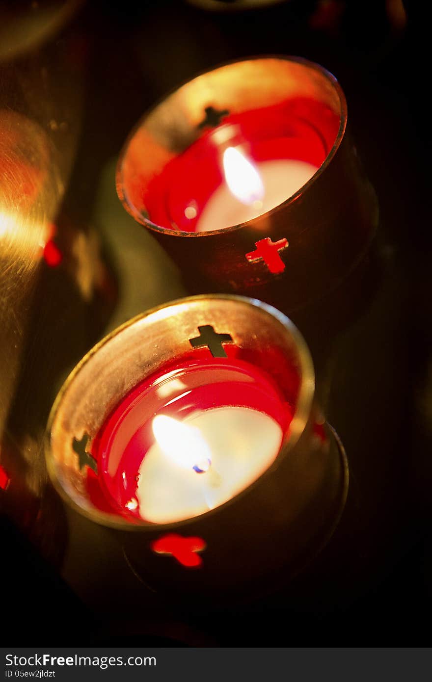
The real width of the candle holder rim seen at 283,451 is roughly 6.0 centimeters.
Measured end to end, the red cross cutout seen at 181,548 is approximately 1.0 centimeters.
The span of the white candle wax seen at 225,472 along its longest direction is 4.0 centimeters.
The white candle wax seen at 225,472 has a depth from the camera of 25.3 centimeters.
